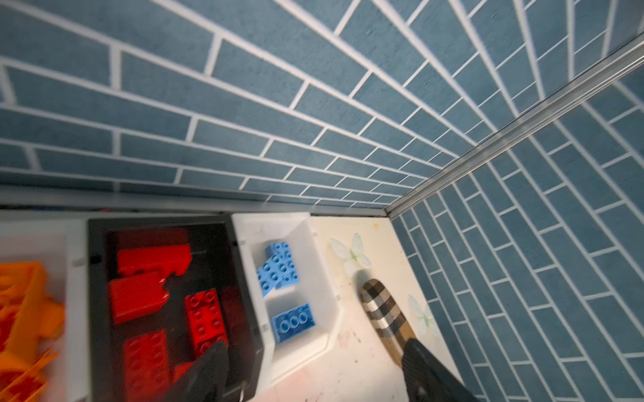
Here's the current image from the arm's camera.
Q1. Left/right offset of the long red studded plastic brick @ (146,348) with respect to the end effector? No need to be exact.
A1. It comes to 16 cm to the left.

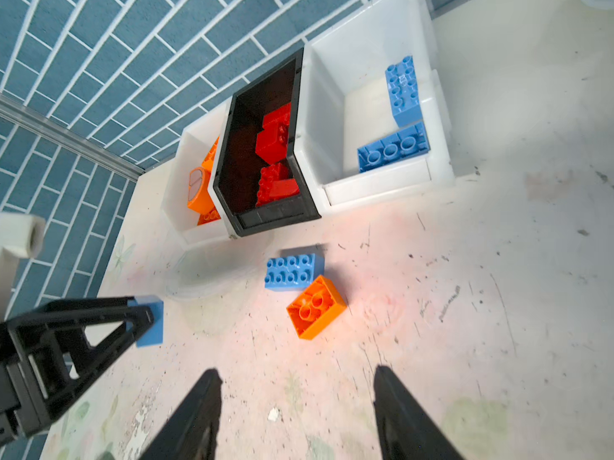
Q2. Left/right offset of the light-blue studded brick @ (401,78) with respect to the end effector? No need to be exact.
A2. It comes to 11 cm to the right.

